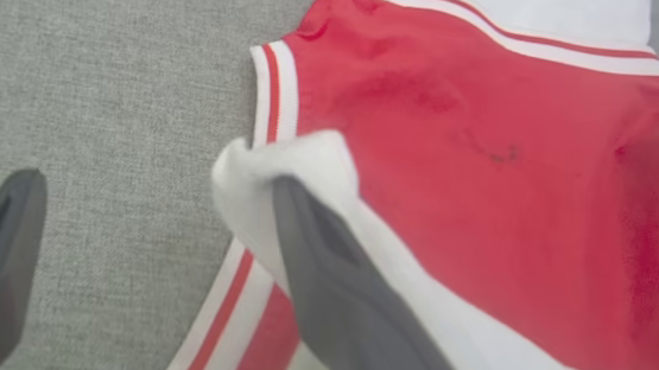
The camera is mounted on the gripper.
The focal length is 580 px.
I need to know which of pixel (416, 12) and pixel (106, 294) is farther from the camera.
pixel (416, 12)

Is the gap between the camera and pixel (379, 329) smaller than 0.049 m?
No.

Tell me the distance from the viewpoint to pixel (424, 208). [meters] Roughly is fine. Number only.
0.21

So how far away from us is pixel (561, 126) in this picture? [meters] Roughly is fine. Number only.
0.27

